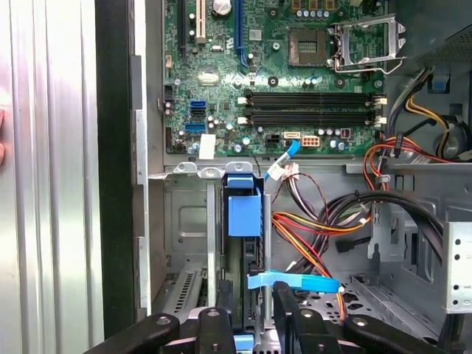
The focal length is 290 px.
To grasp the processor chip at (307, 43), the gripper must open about 0.040 m.
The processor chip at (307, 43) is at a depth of 0.320 m.
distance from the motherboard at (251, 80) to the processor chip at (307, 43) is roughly 0.073 m
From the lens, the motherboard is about 0.322 m away.
